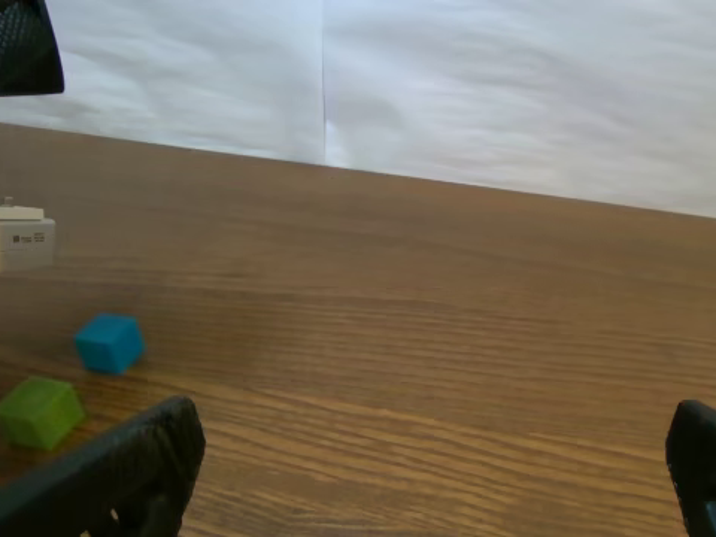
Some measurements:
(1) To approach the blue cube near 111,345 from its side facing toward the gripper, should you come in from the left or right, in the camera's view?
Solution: right
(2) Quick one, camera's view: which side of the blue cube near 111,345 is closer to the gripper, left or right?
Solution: right
